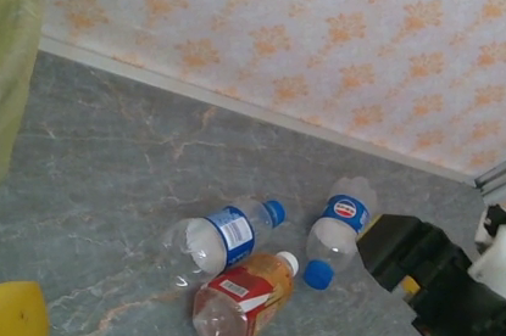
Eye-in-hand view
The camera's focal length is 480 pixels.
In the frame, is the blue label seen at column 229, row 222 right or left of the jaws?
left
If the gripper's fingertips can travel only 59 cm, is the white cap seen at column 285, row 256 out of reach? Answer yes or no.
no
